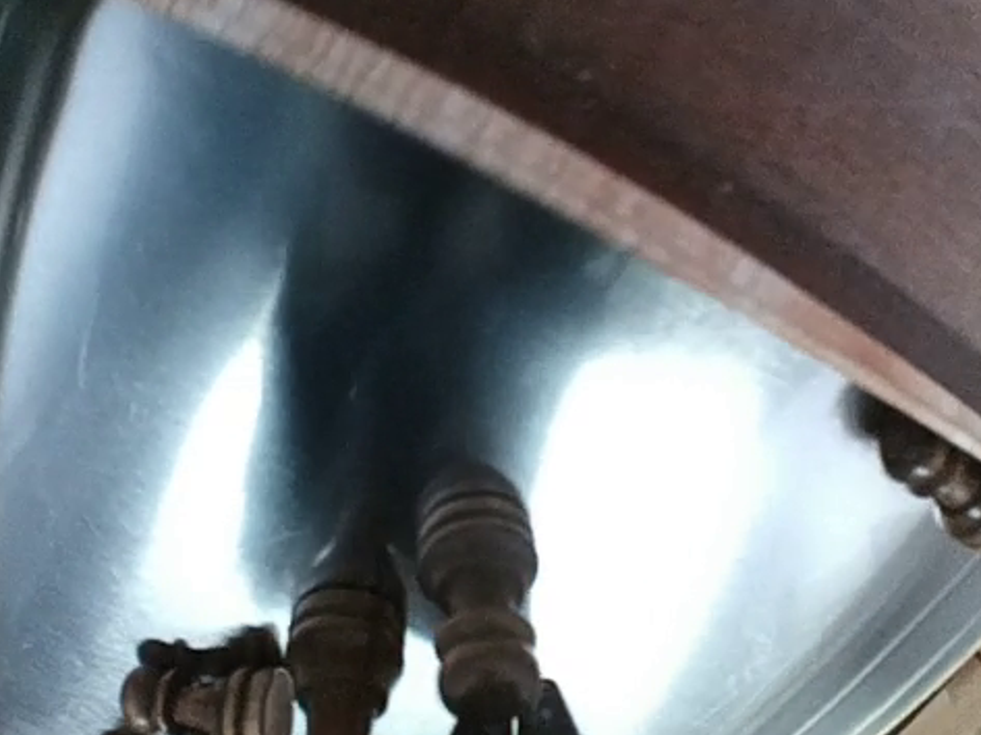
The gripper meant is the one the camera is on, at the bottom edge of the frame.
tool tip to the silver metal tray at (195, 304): 7.1 cm.
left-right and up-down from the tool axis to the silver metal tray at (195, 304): 3.6 cm left; 6.1 cm up.
